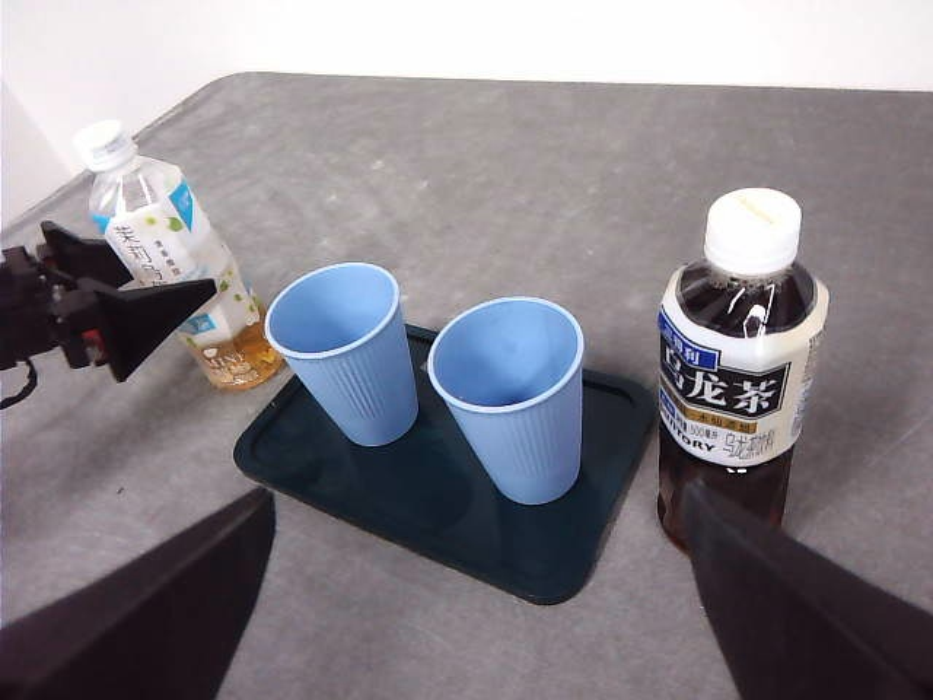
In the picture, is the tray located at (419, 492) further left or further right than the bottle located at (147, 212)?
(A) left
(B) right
B
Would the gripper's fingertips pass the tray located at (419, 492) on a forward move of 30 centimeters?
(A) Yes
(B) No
A
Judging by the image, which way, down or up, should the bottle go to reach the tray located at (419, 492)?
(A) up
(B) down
B
